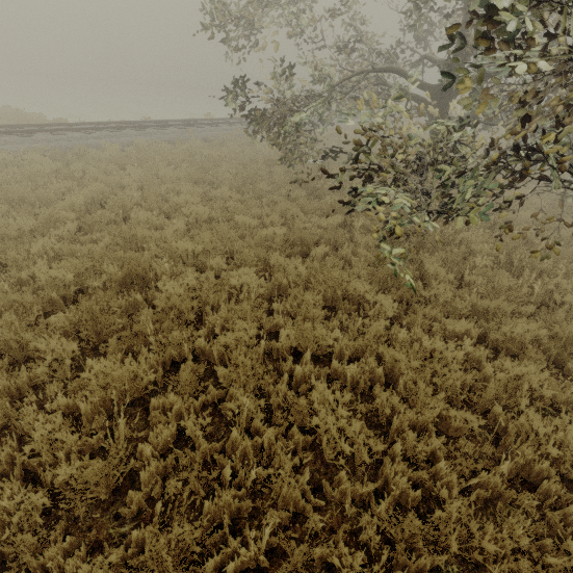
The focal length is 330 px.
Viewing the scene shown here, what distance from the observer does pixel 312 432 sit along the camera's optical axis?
13.4 ft

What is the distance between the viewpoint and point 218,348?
471 centimetres

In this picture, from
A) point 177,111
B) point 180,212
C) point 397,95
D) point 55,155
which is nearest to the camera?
point 397,95

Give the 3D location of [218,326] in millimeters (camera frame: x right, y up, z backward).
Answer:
(-1032, -590, -5139)

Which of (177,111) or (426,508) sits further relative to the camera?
(177,111)

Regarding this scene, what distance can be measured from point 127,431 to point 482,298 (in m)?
6.11

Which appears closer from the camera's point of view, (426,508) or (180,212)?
(426,508)

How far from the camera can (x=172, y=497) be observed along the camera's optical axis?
132 inches

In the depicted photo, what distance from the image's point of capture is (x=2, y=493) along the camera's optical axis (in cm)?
302

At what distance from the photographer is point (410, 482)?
3.19m

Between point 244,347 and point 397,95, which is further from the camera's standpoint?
point 397,95

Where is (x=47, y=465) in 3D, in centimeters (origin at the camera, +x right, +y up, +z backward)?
(-229, -170, -331)

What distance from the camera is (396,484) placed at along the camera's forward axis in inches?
131

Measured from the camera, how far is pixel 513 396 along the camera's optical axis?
445cm

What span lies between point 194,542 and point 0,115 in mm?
25271

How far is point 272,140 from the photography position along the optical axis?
10.0m

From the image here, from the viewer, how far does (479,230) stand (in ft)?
27.9

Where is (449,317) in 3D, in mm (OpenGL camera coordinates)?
(2921, -542, -5941)

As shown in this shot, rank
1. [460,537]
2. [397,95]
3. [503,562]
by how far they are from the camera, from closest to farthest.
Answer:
[503,562], [460,537], [397,95]

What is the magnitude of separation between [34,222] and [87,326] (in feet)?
15.6

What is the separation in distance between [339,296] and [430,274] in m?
2.06
